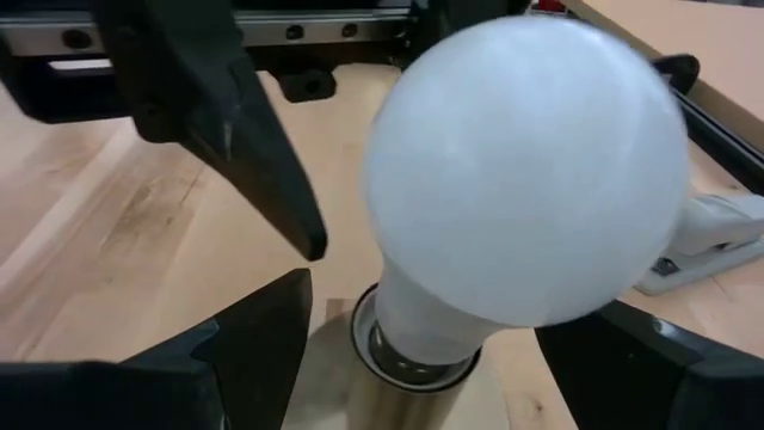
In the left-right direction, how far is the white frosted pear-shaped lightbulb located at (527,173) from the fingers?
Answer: The side-to-side move that centers the gripper on the white frosted pear-shaped lightbulb located at (527,173) is 1 cm right.
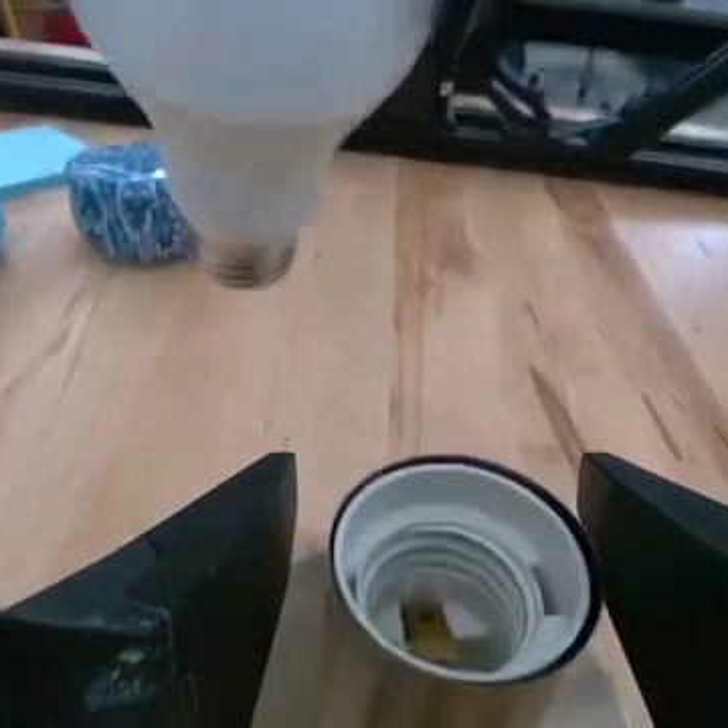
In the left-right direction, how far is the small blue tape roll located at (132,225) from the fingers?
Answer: The side-to-side move that centers the gripper on the small blue tape roll located at (132,225) is 12 cm left.
